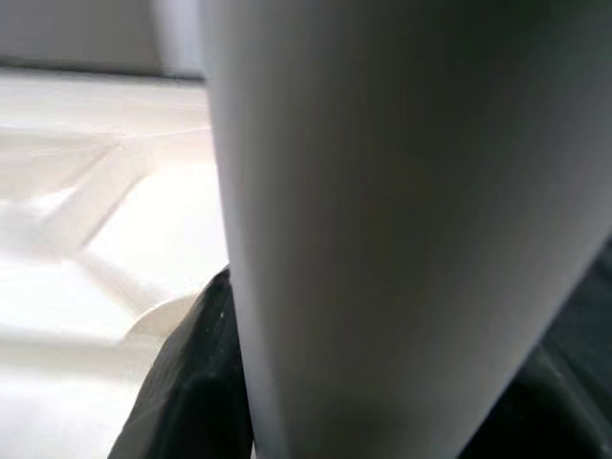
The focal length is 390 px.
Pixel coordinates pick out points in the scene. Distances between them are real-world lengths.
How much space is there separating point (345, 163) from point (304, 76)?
0.039 ft

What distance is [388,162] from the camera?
0.161ft

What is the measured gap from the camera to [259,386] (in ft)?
0.20

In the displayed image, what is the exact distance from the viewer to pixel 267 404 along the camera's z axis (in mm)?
62

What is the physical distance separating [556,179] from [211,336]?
0.181 ft

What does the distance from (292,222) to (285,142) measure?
11 mm

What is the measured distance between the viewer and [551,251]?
66mm

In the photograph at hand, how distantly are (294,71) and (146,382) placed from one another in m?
0.05

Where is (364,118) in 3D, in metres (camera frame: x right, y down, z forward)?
(0.007, -0.013, 0.048)

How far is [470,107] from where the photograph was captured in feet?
0.15

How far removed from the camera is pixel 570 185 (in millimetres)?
53

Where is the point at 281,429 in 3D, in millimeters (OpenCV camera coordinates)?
(-4, 33, 62)

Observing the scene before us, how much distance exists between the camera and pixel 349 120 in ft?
0.16

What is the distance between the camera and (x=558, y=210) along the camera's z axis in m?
0.06

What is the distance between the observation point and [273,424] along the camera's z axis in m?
0.06

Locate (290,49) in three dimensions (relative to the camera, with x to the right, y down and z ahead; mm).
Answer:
(-2, -21, 48)
